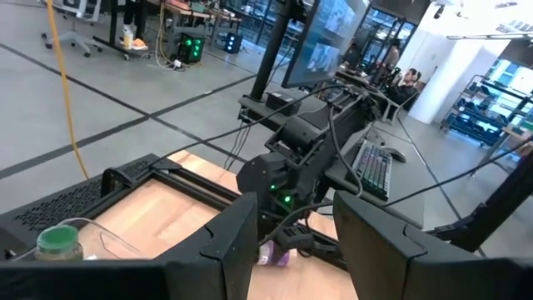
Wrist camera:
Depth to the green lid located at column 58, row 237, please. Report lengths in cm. 36.6 centimetres
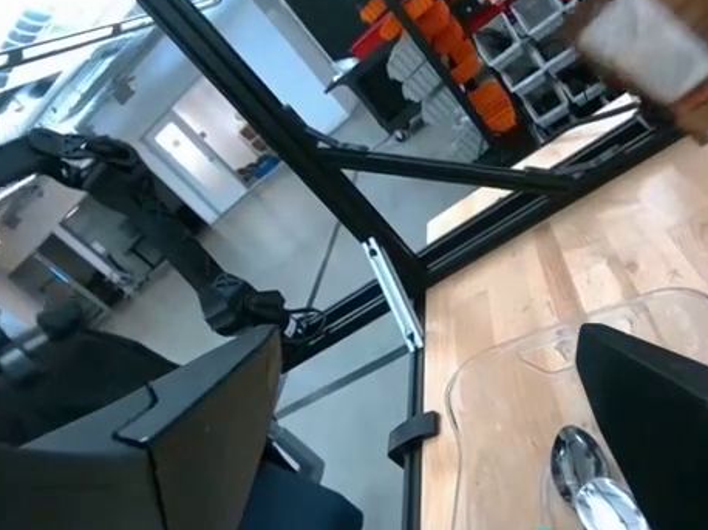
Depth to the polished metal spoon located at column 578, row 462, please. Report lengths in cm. 33.3 centimetres
